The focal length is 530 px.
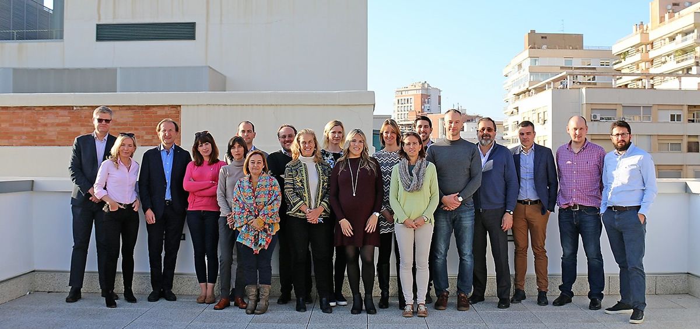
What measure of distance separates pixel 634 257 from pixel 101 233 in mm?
5211

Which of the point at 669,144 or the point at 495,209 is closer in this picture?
the point at 495,209

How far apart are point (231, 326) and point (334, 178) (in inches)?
64.5

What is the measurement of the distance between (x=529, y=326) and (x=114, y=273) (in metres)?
4.13

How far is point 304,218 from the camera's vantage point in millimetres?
5188

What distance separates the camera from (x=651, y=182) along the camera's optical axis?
192 inches

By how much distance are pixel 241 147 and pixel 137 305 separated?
76.4 inches

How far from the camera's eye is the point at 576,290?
5.87m

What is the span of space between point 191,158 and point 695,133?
6732 centimetres

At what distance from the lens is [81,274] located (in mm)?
5594

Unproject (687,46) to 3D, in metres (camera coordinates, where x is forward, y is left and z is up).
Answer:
(69.50, -43.95, 15.31)

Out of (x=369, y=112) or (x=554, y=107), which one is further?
(x=554, y=107)

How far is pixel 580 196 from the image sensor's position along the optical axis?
529cm

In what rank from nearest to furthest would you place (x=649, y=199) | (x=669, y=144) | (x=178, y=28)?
(x=649, y=199) → (x=178, y=28) → (x=669, y=144)

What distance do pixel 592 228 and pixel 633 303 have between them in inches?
30.2

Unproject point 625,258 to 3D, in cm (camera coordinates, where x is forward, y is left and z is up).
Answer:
(514, -265, -91)

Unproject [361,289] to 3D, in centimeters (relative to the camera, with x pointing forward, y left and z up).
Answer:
(580, -13, -135)

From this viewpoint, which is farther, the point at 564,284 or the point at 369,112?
the point at 369,112

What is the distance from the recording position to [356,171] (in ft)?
16.5

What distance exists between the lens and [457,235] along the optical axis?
17.7 feet

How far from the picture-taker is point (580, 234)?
5.51 m

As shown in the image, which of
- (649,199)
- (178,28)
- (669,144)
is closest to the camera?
(649,199)

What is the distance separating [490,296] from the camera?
19.2ft
